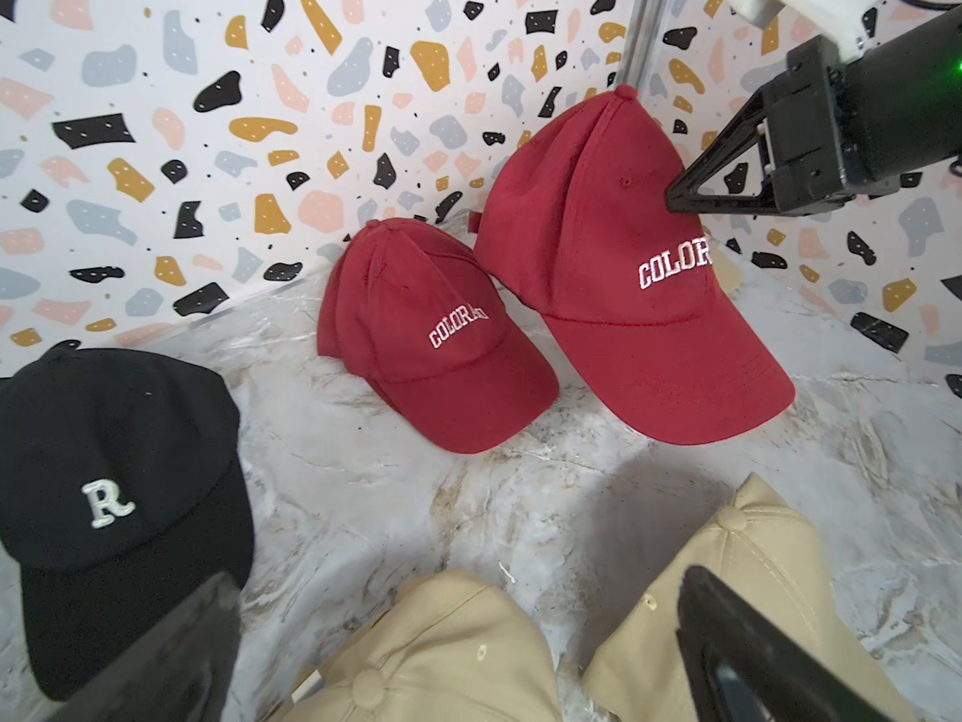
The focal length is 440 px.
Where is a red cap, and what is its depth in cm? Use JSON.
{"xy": [605, 262], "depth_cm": 30.2}
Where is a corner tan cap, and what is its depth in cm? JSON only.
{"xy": [759, 545], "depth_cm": 25.6}
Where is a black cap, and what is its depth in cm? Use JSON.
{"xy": [101, 456], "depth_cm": 32.1}
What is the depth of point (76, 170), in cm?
38.4
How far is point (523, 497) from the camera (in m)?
0.386
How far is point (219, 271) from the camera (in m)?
0.513
